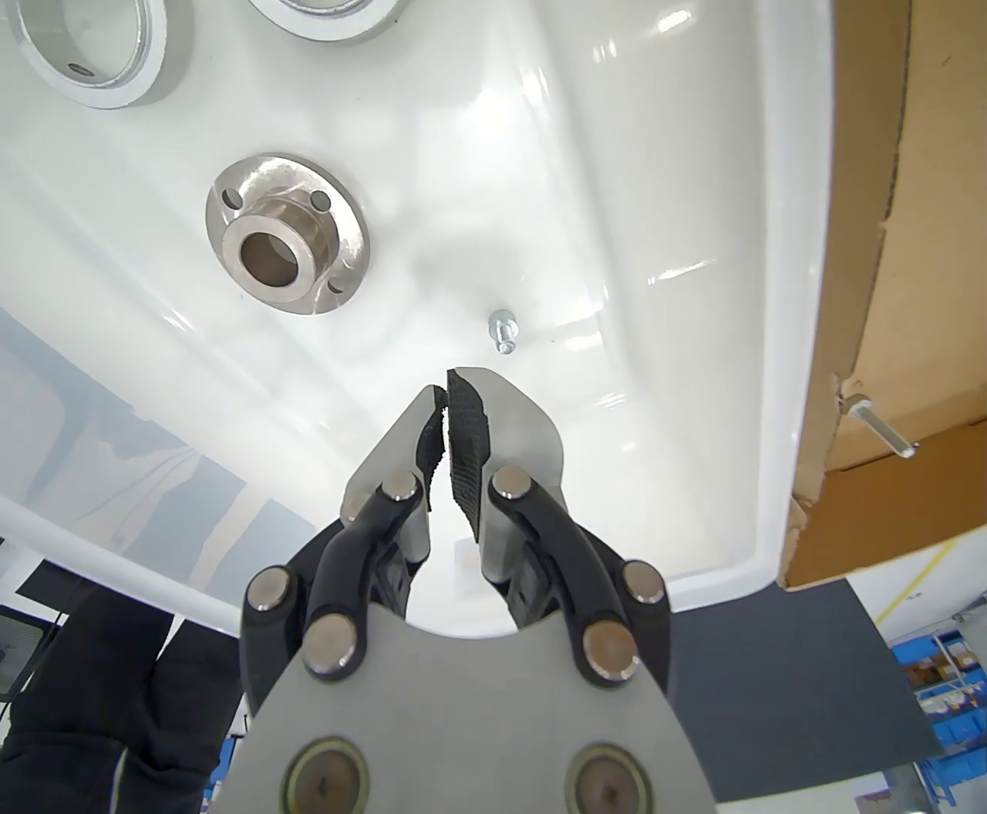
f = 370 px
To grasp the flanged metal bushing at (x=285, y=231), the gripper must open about 5.1 cm.
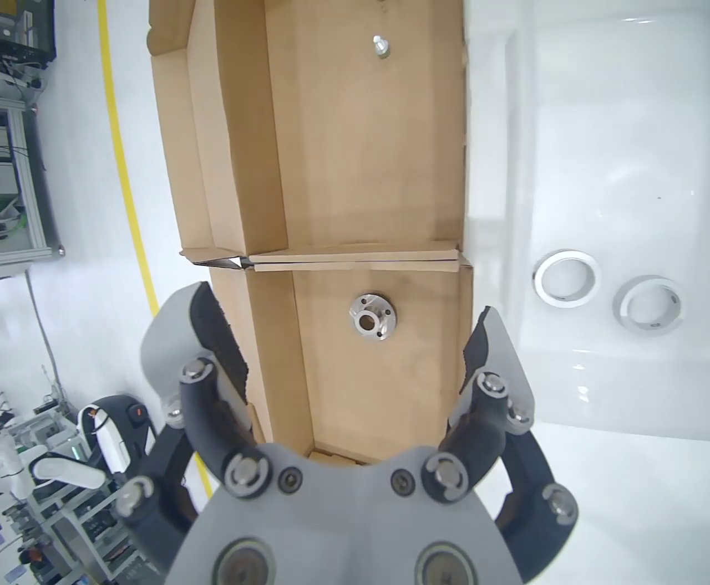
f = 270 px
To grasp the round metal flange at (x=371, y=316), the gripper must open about 4.9 cm.
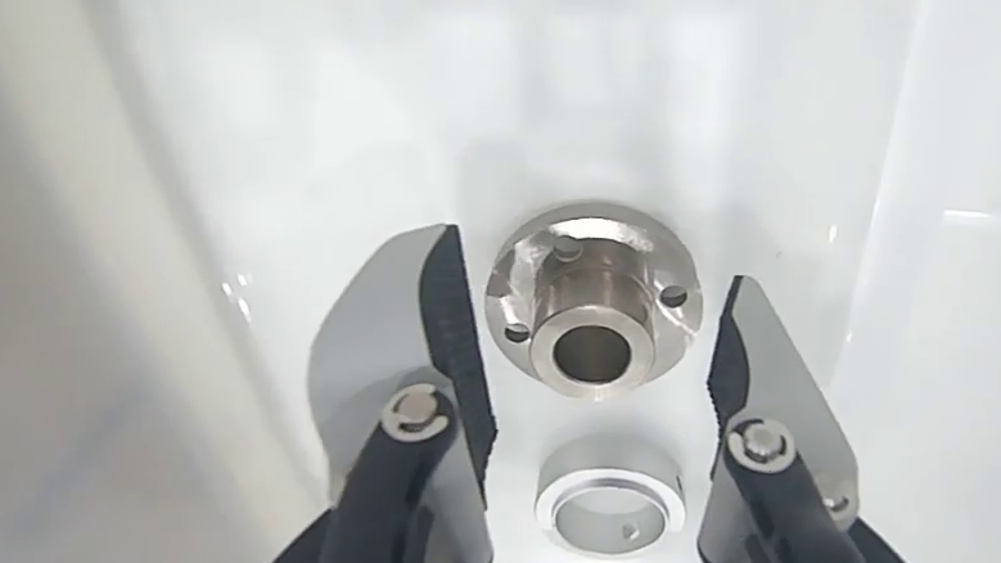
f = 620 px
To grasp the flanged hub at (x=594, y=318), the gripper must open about 5.3 cm.
